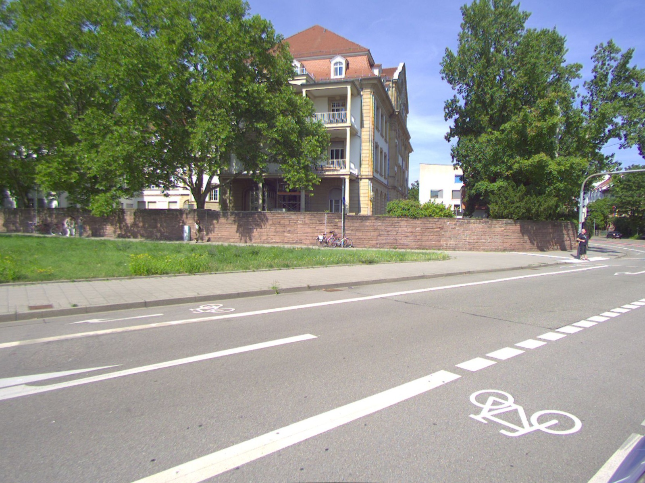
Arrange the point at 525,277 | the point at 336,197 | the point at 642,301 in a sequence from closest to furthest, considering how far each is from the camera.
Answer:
the point at 642,301 → the point at 525,277 → the point at 336,197

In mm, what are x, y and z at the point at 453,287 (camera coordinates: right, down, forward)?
(3706, 1236, 11169)

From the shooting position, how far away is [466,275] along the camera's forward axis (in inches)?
564

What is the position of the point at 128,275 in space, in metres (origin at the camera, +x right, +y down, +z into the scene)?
(-5.02, 0.86, 10.60)

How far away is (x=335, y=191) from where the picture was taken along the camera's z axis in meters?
40.7

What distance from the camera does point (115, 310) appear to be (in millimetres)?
7540

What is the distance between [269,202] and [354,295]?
32033 mm

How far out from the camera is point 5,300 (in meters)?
7.59

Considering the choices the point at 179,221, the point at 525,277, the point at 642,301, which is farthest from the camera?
the point at 179,221

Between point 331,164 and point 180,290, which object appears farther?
point 331,164

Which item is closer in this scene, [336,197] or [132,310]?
[132,310]

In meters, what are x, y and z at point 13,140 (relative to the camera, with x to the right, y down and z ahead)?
(-23.54, -7.45, 31.31)

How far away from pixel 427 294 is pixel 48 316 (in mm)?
7855

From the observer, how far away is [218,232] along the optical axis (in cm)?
2974

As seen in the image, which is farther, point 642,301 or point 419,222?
point 419,222

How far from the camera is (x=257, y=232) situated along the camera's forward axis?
28.8 metres

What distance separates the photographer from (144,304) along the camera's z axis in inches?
318

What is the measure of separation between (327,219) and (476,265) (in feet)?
41.3

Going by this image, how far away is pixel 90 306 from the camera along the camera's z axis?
24.7 ft

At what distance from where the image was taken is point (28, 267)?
402 inches

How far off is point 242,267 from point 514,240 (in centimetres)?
2317

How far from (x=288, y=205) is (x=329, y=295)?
33167 mm

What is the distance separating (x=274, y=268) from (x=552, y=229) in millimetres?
26257
